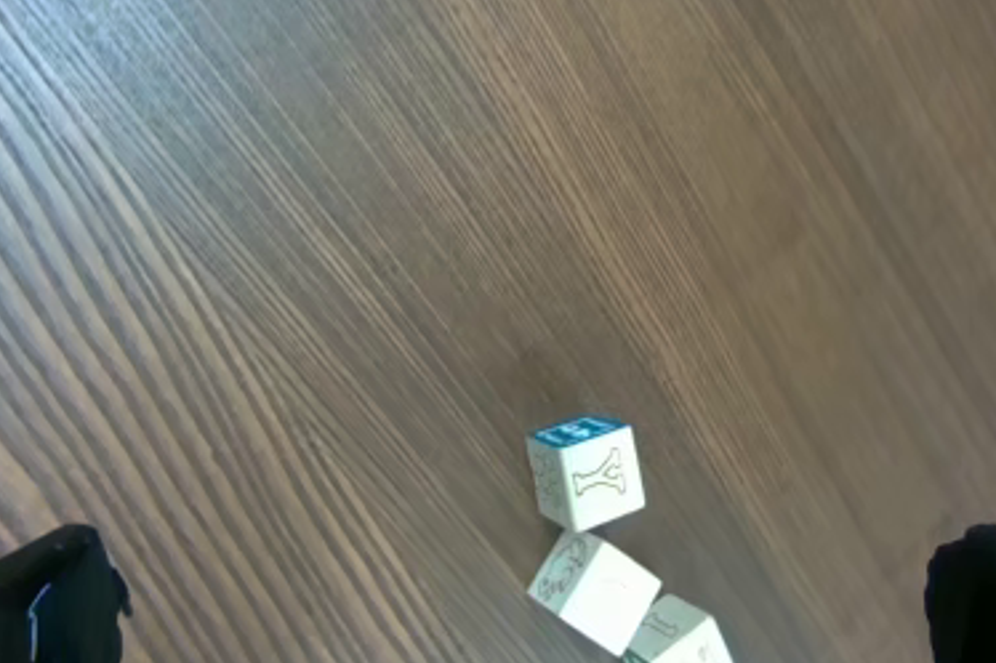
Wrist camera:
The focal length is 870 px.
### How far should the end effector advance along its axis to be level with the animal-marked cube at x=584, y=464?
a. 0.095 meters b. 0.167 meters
b. 0.167 meters

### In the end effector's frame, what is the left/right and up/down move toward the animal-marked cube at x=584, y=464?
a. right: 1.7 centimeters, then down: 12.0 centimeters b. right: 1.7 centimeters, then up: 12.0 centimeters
a. right: 1.7 centimeters, then down: 12.0 centimeters

